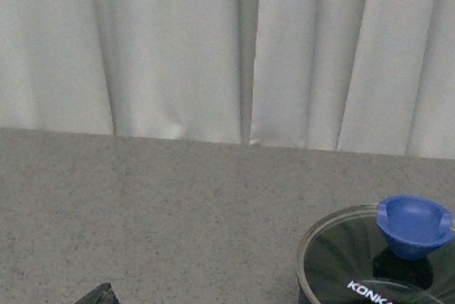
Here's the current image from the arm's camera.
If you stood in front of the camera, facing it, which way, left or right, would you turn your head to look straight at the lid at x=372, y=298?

left

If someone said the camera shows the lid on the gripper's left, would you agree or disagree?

disagree

